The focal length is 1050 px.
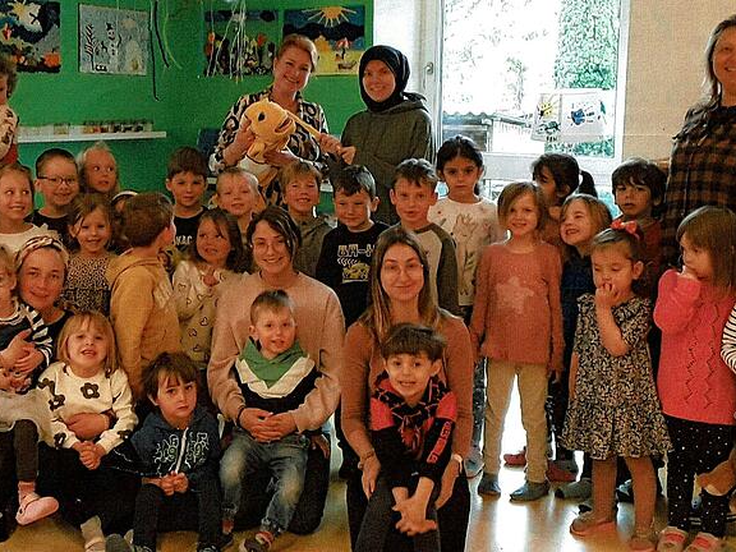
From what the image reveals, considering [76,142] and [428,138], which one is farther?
[76,142]

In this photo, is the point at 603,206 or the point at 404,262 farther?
the point at 603,206

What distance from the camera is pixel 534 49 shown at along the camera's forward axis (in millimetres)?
5362

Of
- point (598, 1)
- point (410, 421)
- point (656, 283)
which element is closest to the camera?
point (410, 421)

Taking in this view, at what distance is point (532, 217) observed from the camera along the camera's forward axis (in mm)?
3340

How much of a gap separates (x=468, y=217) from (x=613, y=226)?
1.89 feet

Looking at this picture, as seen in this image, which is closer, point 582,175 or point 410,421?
point 410,421

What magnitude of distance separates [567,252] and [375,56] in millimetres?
1048

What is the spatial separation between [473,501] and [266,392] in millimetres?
811

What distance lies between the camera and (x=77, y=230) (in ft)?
11.1

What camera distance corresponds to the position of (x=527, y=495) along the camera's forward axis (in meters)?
3.44

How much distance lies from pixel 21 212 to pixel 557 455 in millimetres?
2002

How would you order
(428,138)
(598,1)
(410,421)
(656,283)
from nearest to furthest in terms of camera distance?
(410,421) → (656,283) → (428,138) → (598,1)

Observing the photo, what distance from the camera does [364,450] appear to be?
2.74m

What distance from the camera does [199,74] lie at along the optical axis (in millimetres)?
6149

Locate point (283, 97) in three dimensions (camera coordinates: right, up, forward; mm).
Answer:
(-326, 683, 4037)

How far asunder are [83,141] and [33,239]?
2.46 meters

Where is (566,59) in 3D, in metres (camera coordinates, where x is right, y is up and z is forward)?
(0.99, 1.08, 5.27)

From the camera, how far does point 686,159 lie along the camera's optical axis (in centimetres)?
318

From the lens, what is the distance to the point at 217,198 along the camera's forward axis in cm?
370

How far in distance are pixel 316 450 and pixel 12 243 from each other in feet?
3.89

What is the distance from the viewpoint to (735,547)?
10.2 feet

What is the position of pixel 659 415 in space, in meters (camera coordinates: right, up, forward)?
(0.84, -0.40, 3.05)
